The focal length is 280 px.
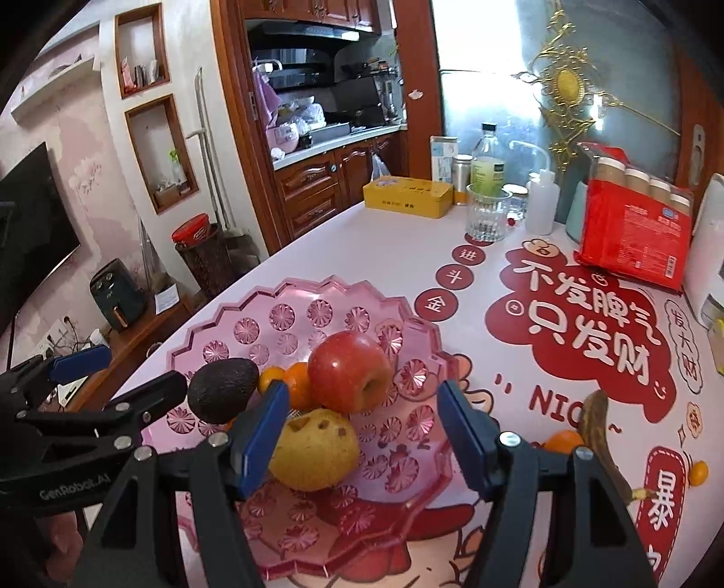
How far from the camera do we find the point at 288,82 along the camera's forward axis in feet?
4.59

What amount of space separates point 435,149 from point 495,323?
1.532ft

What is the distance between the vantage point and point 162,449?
6.64 inches

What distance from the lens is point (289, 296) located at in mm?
296

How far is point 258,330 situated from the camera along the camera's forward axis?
0.947ft

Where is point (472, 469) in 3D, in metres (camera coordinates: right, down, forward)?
(0.035, 0.050, 0.072)

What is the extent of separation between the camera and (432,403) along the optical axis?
19.1cm

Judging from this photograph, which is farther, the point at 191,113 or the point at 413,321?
the point at 191,113

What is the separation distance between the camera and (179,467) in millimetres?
62

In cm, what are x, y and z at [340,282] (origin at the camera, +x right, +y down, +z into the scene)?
(-2.4, -3.0, 28.5)

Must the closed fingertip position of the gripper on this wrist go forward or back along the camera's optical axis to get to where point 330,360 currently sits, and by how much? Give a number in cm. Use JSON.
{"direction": "forward", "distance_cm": 7.3}

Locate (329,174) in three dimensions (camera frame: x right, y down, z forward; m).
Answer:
(-0.198, -0.796, 1.457)

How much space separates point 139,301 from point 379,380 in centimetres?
138.1

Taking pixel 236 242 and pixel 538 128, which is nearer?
pixel 538 128

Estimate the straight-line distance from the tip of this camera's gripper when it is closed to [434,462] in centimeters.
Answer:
7.3

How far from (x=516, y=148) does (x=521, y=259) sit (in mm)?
313

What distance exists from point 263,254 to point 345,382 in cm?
134.1

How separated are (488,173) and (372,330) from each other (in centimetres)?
42.6

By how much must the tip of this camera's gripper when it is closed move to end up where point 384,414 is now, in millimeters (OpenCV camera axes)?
(17, 51, 96)

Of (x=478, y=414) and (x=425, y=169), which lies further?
(x=425, y=169)

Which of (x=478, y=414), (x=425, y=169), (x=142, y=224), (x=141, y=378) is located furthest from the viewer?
(x=142, y=224)

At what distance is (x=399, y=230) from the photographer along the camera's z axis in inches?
19.72

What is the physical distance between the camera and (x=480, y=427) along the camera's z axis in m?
0.08

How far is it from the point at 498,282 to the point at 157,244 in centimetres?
155.3

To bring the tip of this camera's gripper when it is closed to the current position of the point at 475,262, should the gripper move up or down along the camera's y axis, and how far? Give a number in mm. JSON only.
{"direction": "up", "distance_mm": 113}

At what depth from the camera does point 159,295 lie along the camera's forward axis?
1.12 m

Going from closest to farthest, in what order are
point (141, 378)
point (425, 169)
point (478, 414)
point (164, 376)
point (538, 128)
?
point (478, 414)
point (164, 376)
point (141, 378)
point (538, 128)
point (425, 169)
